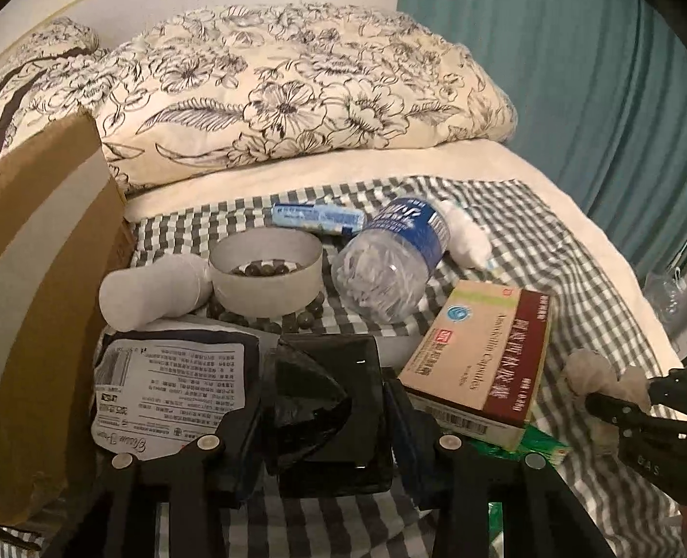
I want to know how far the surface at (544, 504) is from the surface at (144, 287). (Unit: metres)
0.179 metres
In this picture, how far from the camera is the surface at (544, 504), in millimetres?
44 millimetres
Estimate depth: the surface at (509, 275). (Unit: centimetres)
24.3 centimetres
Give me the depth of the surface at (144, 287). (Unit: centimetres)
12.8 centimetres
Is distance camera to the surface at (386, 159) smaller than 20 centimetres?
no
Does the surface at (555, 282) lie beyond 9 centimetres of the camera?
yes
